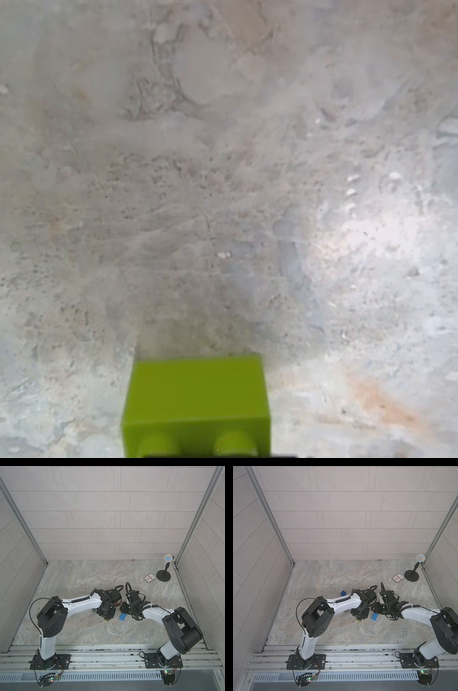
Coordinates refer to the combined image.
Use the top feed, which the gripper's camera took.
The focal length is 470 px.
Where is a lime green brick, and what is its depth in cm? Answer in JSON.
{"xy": [195, 408], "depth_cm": 9.6}
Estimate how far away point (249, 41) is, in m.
0.084
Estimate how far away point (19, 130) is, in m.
0.089
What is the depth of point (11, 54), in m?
0.084
